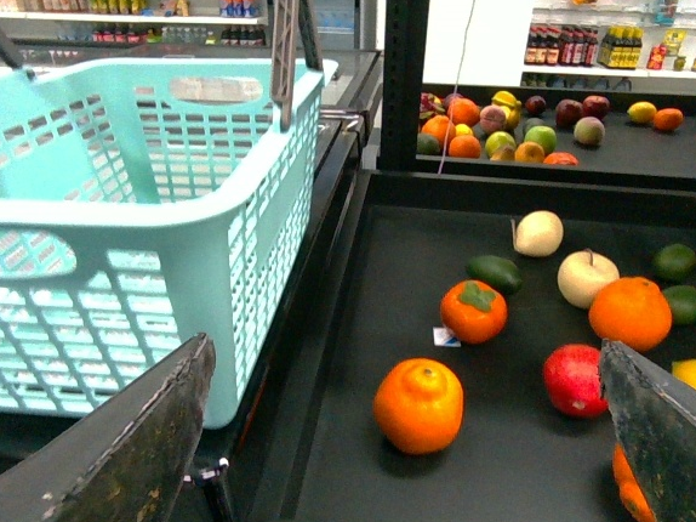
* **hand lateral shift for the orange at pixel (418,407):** 4.6 centimetres right
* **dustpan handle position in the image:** not in the image
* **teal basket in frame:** 1
